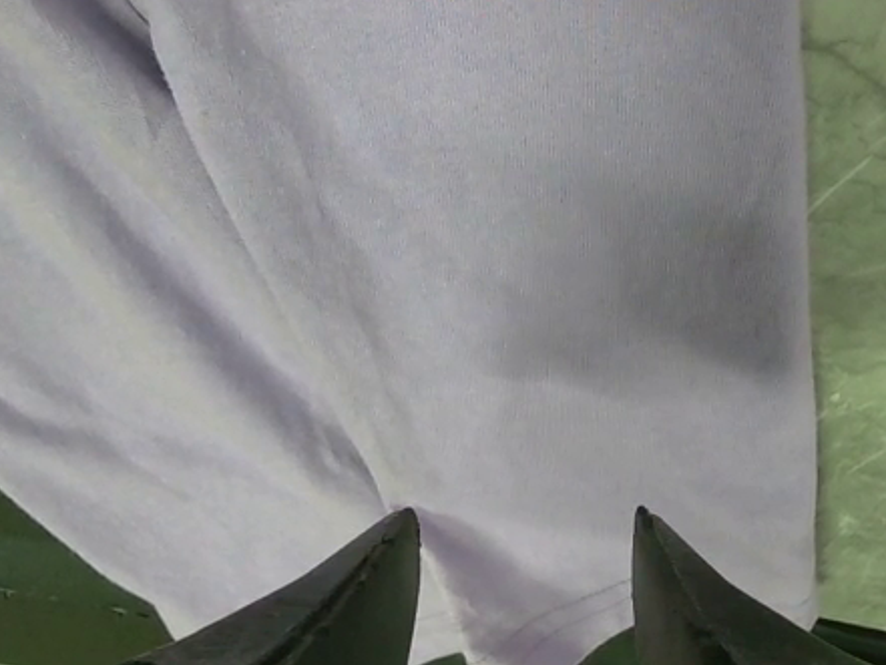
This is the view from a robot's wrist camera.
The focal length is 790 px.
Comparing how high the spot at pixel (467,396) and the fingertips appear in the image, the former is higher.
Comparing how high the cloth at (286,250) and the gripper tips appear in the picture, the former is higher.
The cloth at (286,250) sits 0.08 meters from the gripper's fingertips.
